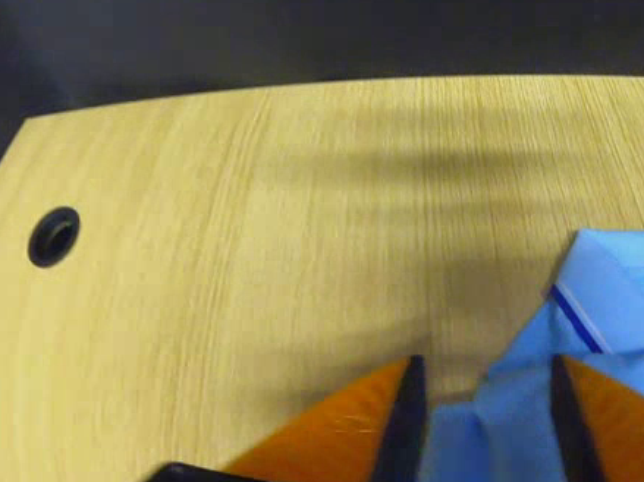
Operator: distance camera point [527, 312]
Robot: Close to 21.7 centimeters.
Operator: What is the true 3D distance from point [408, 437] to point [360, 34]?
Robot: Around 27.0 centimeters.
Operator: Distance of point [408, 437] from the lens?
Robot: Looks like 11.2 centimeters.
Operator: i need the depth for point [360, 34]
Robot: Roughly 28.1 centimeters.
Operator: Guess how far point [361, 22] is from the lens.
Robot: Its depth is about 27.1 centimeters.
Operator: Point [216, 261] and point [314, 75]: distance?
Robot: I'd say 16.3 centimeters.
Operator: How much distance separates the camera from point [314, 75]?
Robot: The depth is 32.3 centimeters.
